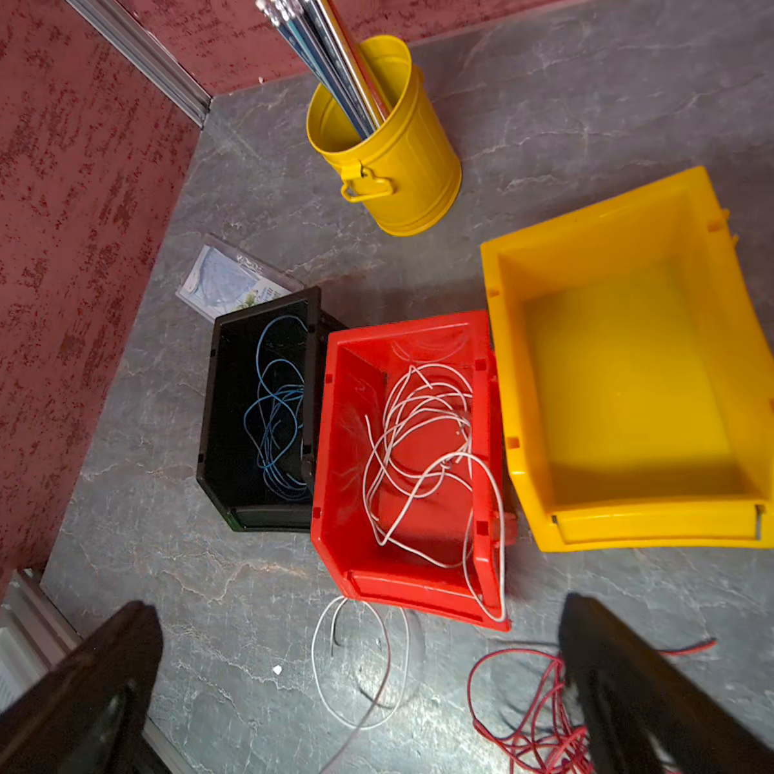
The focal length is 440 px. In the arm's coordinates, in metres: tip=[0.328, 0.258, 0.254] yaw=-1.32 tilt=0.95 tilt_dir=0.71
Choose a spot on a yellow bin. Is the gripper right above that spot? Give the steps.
Yellow bin: pixel (645, 528)
Where the gripper would land: (548, 576)
Error right in the image ≈ 0.059 m
Error up in the image ≈ 0.026 m
Image right, in the arm's axes = (cos(yaw), sin(yaw)) = (cos(-1.32), sin(-1.32)) = (0.248, -0.969)
Image up, in the arm's axes = (-sin(yaw), cos(yaw)) = (0.969, 0.248)
Move = error right · image right + error up · image up = 0.059 · (0.248, -0.969) + 0.026 · (0.969, 0.248) = (0.040, -0.051) m
New position = tip + move = (0.328, 0.258) + (0.040, -0.051) = (0.368, 0.207) m
Length of the move = √(0.040² + (-0.051)²) = 0.065 m
Lined up (within 0.02 m)? 0.065 ≥ 0.02, so no
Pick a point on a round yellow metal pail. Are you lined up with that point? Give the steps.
Round yellow metal pail: pixel (398, 174)
Where the gripper would land: (548, 576)
Error right in the image ≈ -0.059 m
Error up in the image ≈ 0.274 m
Image right, in the arm's axes = (cos(yaw), sin(yaw)) = (cos(-1.32), sin(-1.32)) = (0.248, -0.969)
Image up, in the arm's axes = (-sin(yaw), cos(yaw)) = (0.969, 0.248)
Move = error right · image right + error up · image up = -0.059 · (0.248, -0.969) + 0.274 · (0.969, 0.248) = (0.251, 0.125) m
New position = tip + move = (0.328, 0.258) + (0.251, 0.125) = (0.579, 0.383) m
Length of the move = √(0.251² + 0.125²) = 0.280 m
Lined up (within 0.02 m)? 0.280 ≥ 0.02, so no
